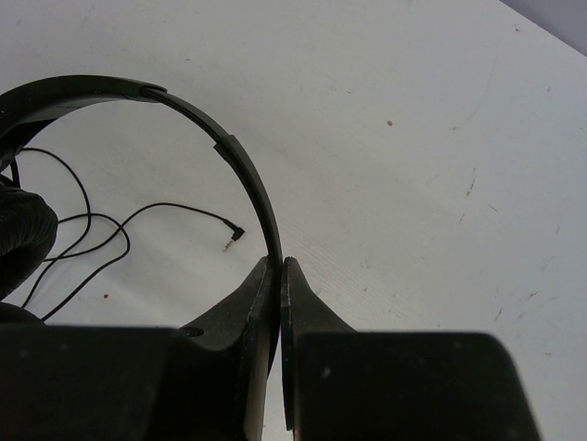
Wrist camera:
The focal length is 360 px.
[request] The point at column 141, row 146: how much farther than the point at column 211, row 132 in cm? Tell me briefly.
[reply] Roughly 25.0cm farther from the camera.
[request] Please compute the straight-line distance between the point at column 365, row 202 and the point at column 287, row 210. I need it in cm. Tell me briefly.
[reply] approx 8.1cm
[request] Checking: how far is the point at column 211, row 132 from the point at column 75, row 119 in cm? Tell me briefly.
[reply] Straight line: 32.5cm.
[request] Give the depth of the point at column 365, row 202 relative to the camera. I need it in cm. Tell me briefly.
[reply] Close to 37.7cm.
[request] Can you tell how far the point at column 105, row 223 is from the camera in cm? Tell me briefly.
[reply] Roughly 35.2cm.
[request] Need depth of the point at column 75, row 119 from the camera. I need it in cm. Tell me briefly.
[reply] Somewhere near 36.9cm.
